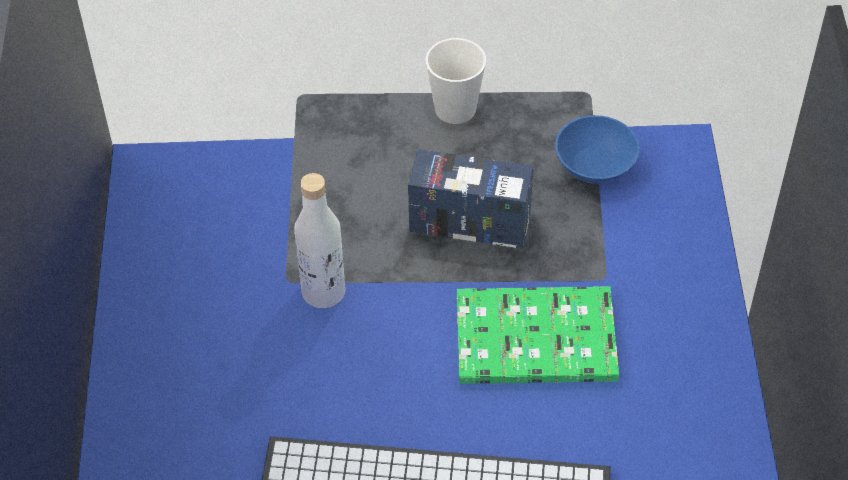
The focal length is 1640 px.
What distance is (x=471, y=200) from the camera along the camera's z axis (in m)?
2.22

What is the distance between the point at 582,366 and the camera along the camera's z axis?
214.7 centimetres

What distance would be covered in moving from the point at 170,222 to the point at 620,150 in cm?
65.5

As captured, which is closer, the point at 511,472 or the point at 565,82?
the point at 511,472

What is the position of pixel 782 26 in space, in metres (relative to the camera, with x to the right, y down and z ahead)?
(0.764, -0.455, 3.493)

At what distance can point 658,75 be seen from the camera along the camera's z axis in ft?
11.19

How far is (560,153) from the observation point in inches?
92.84

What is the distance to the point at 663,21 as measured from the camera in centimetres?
350.6

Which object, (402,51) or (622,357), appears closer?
(622,357)

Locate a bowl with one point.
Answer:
[597,148]

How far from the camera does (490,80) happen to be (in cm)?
340.6

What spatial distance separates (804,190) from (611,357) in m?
0.47

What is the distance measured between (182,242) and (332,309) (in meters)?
0.24

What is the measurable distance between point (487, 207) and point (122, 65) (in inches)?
56.99

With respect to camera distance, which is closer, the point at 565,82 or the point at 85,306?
the point at 85,306

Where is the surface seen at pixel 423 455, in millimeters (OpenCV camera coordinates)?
(-1, 272, 2070)

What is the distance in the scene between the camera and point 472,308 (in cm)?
220.6

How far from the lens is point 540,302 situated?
221.1 cm

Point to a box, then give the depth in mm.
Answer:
[470, 198], 2222 mm
